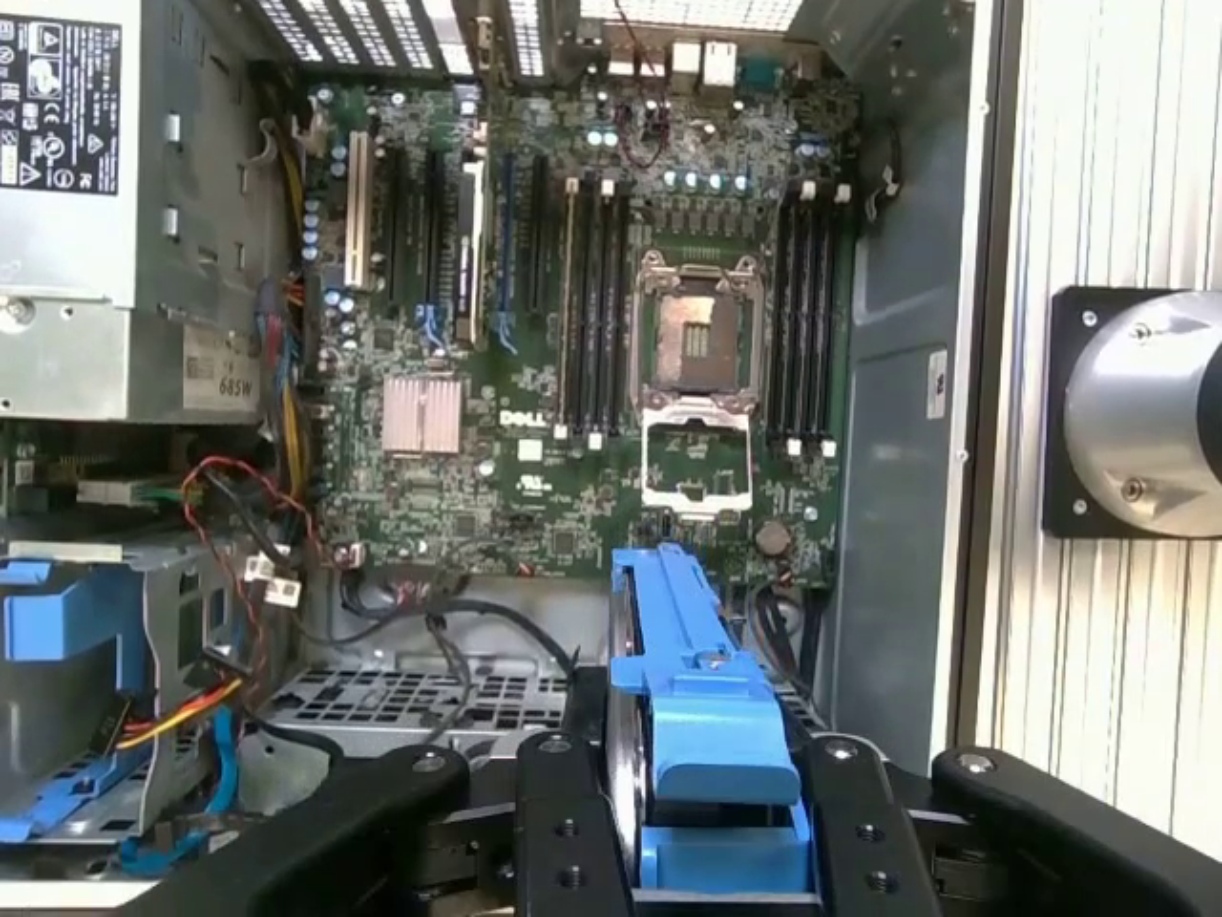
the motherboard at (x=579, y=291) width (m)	0.311
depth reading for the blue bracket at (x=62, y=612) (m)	0.307
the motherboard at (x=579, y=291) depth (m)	0.444
